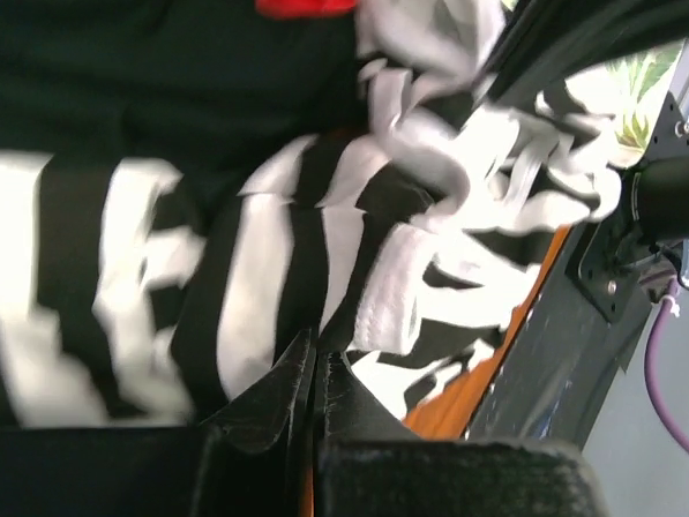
Judging by eye, the spot at pixel 598,404 is 13.2 inches from the camera.
From the viewpoint of this photo, the spot at pixel 330,120 is 8.2 inches away.
As the crow flies, the spot at pixel 598,404 to the spot at pixel 330,120 is 11.6 inches.
The spot at pixel 245,335 lies at a distance from the spot at pixel 53,267 of about 2.5 inches.
